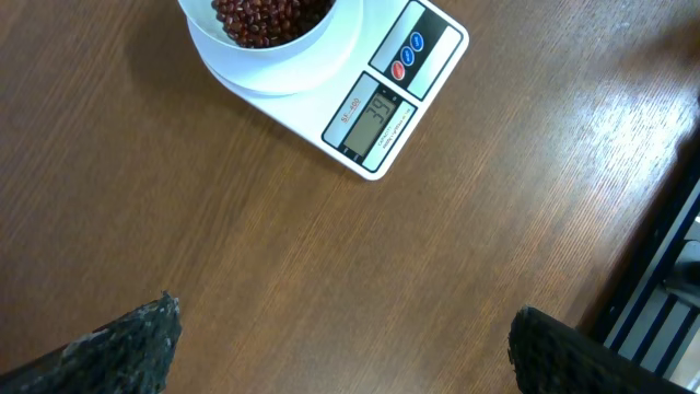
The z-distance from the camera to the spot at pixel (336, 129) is 29.6 centimeters.
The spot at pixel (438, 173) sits 31.5 centimeters from the camera.
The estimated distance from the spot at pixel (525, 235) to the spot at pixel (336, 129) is 19.0 centimeters.
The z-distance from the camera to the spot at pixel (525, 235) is 31.2 centimeters.
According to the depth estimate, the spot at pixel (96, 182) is 32.5 centimeters from the camera.
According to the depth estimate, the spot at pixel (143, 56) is 32.4 centimeters from the camera.
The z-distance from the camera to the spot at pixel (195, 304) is 32.1 centimeters.
